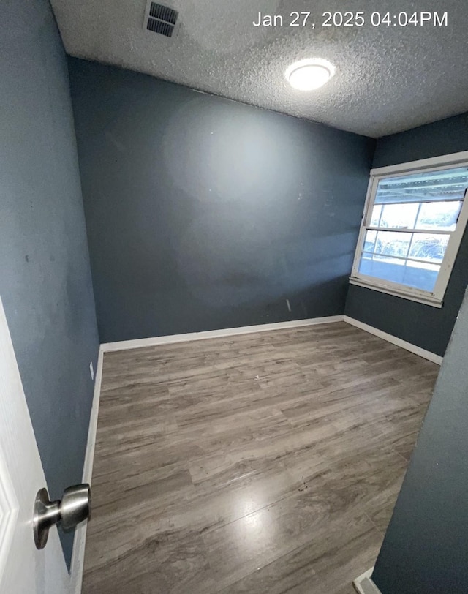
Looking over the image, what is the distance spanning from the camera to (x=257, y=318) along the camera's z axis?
3.06 m

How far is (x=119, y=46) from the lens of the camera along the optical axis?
1.62 meters

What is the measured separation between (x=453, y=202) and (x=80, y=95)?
3575mm

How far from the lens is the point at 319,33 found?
1411 mm

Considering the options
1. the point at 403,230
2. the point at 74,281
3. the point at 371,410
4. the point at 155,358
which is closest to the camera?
the point at 74,281

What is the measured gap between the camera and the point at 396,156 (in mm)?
2805

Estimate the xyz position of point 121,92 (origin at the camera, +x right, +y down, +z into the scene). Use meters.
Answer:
(-0.92, -1.68, 1.90)

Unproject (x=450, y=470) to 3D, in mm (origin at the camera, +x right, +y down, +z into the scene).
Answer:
(584, 467, 625)

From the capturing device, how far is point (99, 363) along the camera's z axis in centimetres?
214

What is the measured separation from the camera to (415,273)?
9.13ft

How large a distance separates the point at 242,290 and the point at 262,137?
1.67 metres

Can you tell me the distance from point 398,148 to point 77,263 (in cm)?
362

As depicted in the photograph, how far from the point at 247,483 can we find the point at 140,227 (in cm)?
218

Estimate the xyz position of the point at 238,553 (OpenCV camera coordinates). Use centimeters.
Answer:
(2, 110, 100)

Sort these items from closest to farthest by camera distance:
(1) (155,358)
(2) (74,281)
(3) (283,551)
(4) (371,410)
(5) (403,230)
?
(3) (283,551) < (2) (74,281) < (4) (371,410) < (1) (155,358) < (5) (403,230)

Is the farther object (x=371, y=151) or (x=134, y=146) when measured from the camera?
(x=371, y=151)

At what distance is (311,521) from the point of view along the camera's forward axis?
1115 millimetres

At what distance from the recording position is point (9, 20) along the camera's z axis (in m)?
0.74

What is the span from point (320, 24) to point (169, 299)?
7.73 ft

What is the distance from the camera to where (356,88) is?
6.31 ft

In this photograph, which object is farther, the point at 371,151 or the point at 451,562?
the point at 371,151

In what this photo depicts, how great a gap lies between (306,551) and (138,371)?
1.69 m

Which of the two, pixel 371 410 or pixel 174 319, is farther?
pixel 174 319
